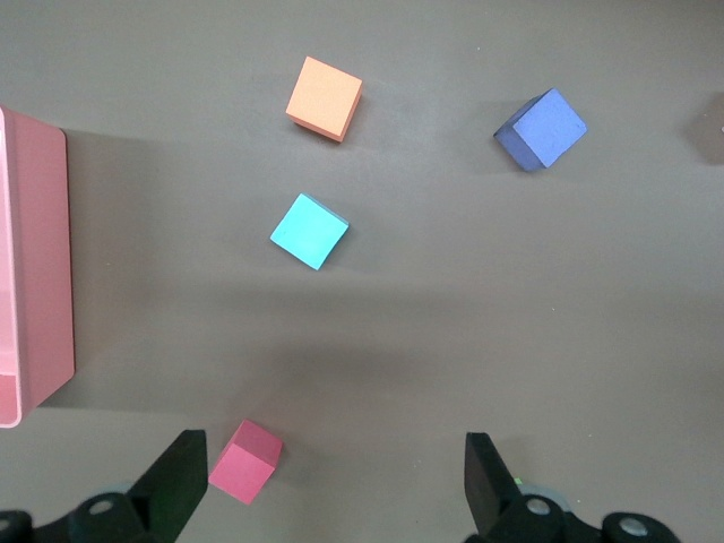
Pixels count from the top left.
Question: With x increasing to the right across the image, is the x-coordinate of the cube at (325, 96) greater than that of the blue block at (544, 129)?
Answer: no

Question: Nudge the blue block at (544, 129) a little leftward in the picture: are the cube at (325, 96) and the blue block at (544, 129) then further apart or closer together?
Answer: closer together

